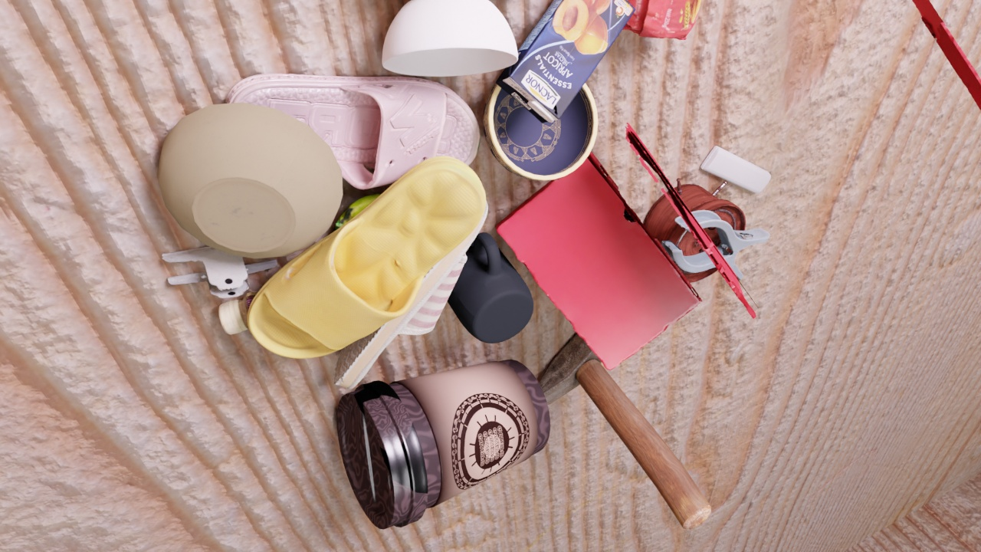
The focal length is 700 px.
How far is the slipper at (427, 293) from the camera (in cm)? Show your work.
Opposite edges: (485, 219), (335, 370)
Physical size across the line of sight: about 22.7 cm
Size in the image = sqrt((485 - 335)^2 + (370 - 219)^2) = 213 px
Distance from the camera = focal length * physical size / size in the image = 700 * 22.7 / 213 = 74.6 cm
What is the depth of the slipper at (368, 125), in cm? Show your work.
Opposite edges: (229, 102), (469, 108)
Physical size across the line of sight: about 21.5 cm
Size in the image = sqrt((469 - 229)^2 + (108 - 102)^2) = 240 px
Distance from the camera = focal length * physical size / size in the image = 700 * 21.5 / 240 = 62.7 cm
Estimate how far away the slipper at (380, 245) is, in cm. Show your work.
Opposite edges: (266, 349), (482, 184)
Physical size across the line of sight: about 24.7 cm
Size in the image = sqrt((482 - 266)^2 + (349 - 184)^2) = 272 px
Distance from the camera = focal length * physical size / size in the image = 700 * 24.7 / 272 = 63.6 cm
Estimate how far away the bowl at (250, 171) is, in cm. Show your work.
Opposite edges: (158, 180), (342, 180)
Physical size across the line of sight: about 15.5 cm
Size in the image = 342 - 158 = 184 px
Distance from the camera = focal length * physical size / size in the image = 700 * 15.5 / 184 = 59.0 cm
